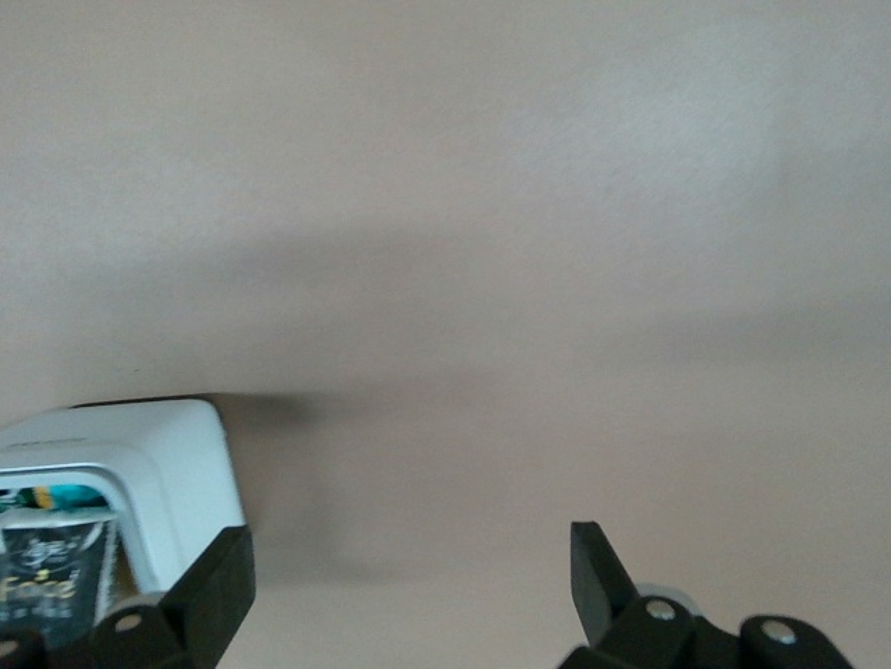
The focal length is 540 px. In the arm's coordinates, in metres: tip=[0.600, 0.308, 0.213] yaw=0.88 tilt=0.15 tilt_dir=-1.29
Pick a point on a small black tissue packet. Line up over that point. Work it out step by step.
Small black tissue packet: at (57, 554)
Spot straight below the gripper: (455, 351)
Error right in the picture ≈ -0.208 m
Error up in the picture ≈ -0.081 m
Picture right, in the arm's axes = (cos(yaw), sin(yaw)) = (cos(0.88), sin(0.88)) = (0.637, 0.771)
Picture up, in the arm's axes = (-sin(yaw), cos(yaw)) = (-0.771, 0.637)
Move = error right × picture right + error up × picture up = -0.208 × (0.637, 0.771) + (-0.081) × (-0.771, 0.637) = (-0.070, -0.212) m
Goal = tip + move = (0.600, 0.308) + (-0.070, -0.212) = (0.530, 0.096) m
Distance to move = √((-0.070)² + (-0.212)²) = 0.223 m
Already lined up (within 0.02 m)? 0.223 ≥ 0.02, so no
